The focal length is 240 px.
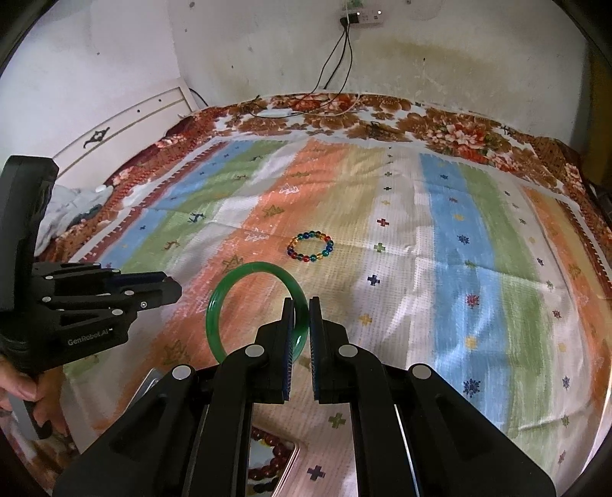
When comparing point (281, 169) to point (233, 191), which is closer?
point (233, 191)

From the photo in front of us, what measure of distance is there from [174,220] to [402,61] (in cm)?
96.5

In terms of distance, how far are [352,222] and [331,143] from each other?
13.87 inches

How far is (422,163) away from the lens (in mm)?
511

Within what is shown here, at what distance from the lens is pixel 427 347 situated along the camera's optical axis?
0.21 metres

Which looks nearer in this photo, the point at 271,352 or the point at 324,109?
the point at 271,352

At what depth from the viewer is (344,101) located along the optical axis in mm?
808

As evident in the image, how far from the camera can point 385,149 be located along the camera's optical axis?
566 mm

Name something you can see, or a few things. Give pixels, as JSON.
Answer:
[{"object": "tray", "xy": [283, 463]}]

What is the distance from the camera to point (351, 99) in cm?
80.2

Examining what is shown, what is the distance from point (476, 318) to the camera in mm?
228

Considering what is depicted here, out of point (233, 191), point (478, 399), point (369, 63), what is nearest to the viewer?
point (478, 399)

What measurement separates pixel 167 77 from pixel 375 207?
4.229ft

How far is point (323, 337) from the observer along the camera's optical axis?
0.280 feet

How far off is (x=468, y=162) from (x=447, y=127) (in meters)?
0.23

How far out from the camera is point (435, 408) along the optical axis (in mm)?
45

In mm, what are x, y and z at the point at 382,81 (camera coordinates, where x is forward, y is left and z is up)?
(737, -315, 688)

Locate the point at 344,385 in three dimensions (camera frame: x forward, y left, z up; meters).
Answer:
(0.064, -0.012, -0.042)
